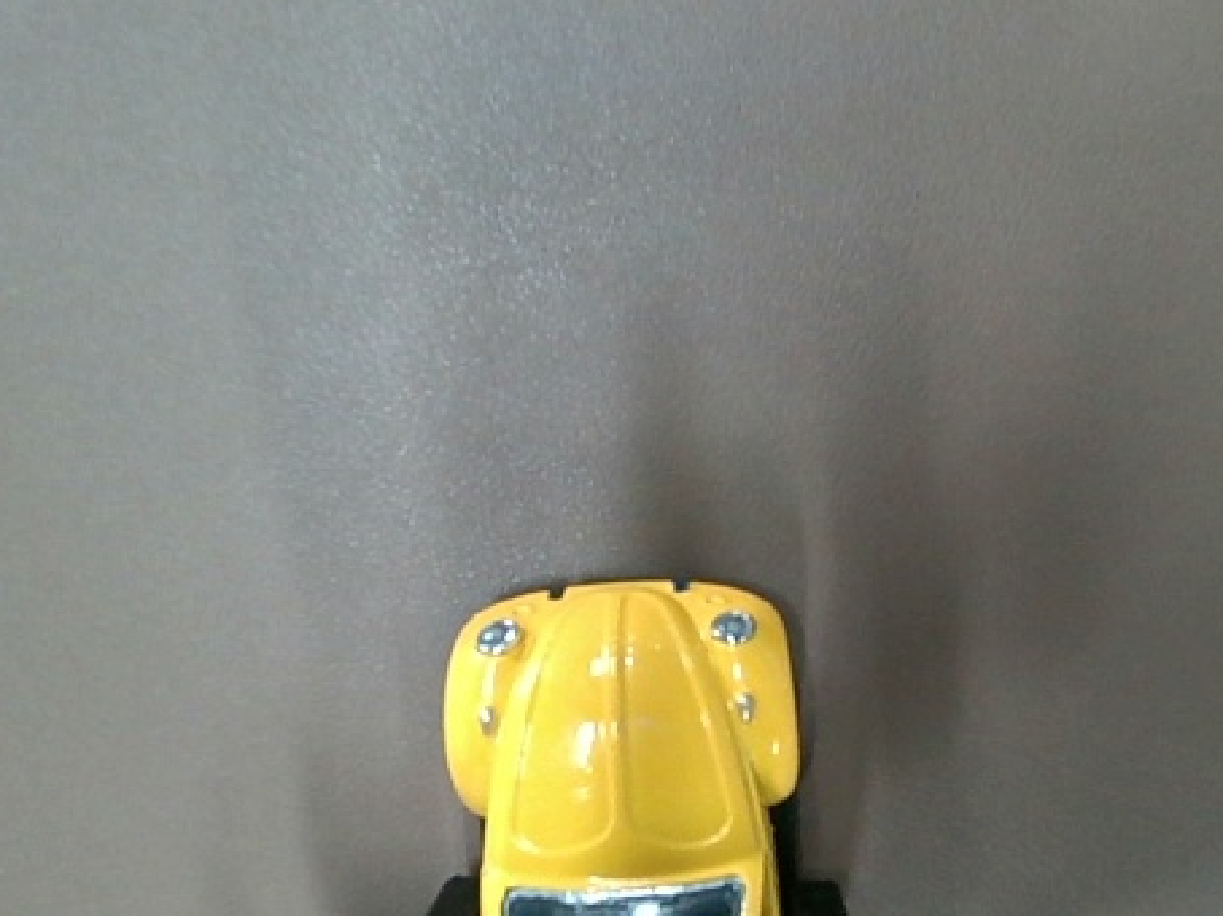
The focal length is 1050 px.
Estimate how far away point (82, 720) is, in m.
0.152
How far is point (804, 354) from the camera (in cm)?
14.5
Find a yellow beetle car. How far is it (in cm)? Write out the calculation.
Pixel: (623, 723)
Opposite edges: (480, 884), (773, 875)
Span in the image = √((773 − 480)² + (884 − 875)²) = 293 px
True span ≈ 3.5 cm
Distance = focal length × true span / span in the image = 1050 × 3.5 / 293 = 12.5 cm
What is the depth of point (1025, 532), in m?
0.148
